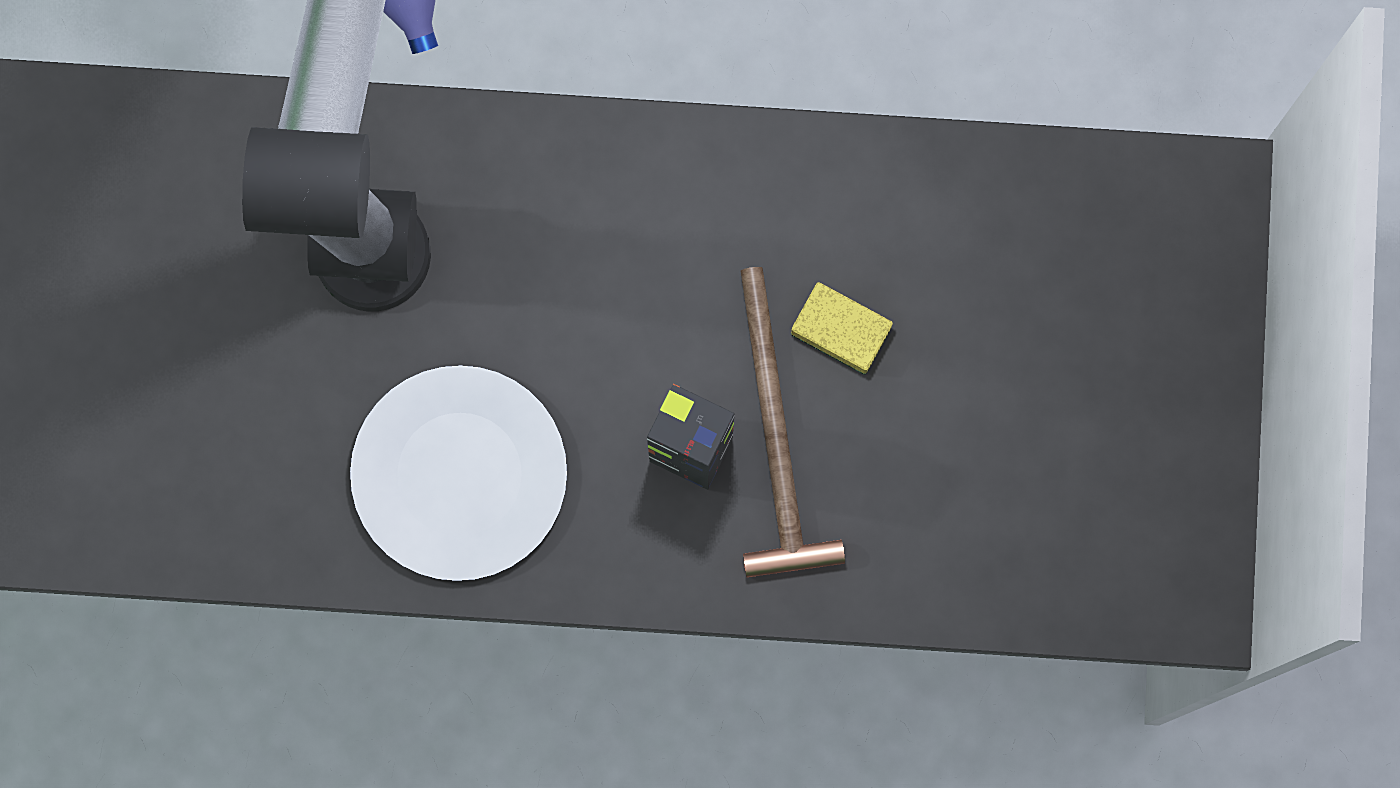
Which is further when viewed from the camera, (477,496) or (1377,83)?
(477,496)

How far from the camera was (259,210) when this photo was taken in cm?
332.6

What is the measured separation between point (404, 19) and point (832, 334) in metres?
0.585

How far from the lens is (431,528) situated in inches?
156.15

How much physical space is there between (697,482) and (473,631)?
40.10 inches

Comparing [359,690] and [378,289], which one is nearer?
[378,289]

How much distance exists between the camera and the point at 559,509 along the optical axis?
3.956 metres

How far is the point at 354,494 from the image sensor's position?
3.958 meters

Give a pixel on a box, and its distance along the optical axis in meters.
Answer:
(690, 436), 3.773 meters

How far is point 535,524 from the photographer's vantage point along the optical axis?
3.957 metres

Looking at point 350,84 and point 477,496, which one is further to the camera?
point 477,496

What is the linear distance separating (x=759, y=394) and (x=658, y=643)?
990mm

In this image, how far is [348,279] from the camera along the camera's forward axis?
397.5 cm

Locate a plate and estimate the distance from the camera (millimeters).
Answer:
(458, 473), 3975 millimeters

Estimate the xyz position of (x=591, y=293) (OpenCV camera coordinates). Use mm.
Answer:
(-122, -113, 4009)

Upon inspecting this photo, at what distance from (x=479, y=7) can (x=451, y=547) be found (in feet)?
4.212

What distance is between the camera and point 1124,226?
13.191ft

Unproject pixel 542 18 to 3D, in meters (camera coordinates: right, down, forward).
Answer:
(-0.221, -0.527, 5.023)

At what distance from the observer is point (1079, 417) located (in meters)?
3.989
